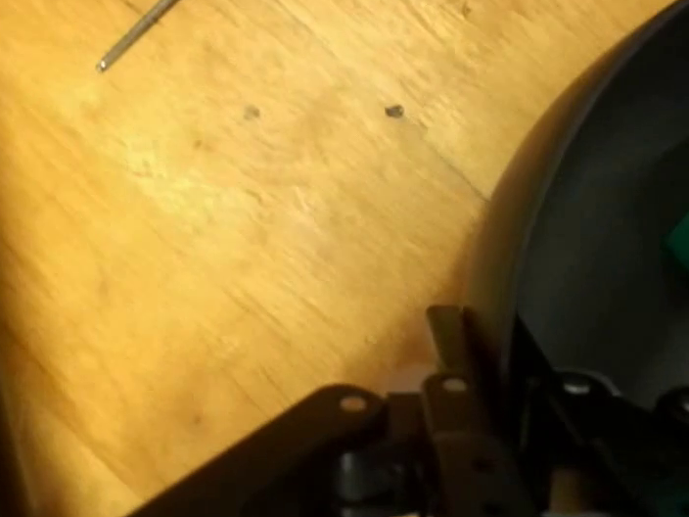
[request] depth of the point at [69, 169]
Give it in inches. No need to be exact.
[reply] 10 inches from the camera.
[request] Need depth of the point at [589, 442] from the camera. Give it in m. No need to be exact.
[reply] Maybe 0.11 metres.
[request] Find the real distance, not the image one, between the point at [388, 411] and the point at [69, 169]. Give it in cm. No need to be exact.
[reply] roughly 17 centimetres
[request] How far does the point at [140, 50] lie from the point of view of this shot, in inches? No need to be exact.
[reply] It's about 10 inches away.
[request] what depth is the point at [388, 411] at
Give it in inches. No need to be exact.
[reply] The depth is 5 inches.
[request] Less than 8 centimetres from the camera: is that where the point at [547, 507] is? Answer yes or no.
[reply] No
